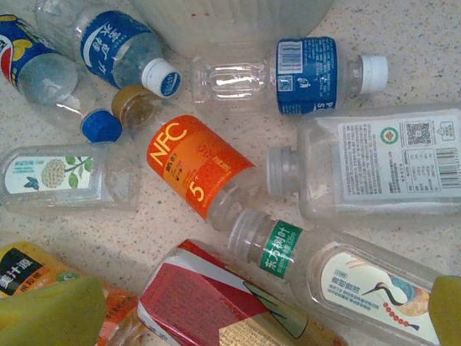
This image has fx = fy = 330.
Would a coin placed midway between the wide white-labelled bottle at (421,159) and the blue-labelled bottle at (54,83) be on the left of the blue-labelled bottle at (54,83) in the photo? no
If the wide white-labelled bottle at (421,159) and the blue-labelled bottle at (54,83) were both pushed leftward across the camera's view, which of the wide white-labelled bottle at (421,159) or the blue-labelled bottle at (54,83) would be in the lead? the blue-labelled bottle
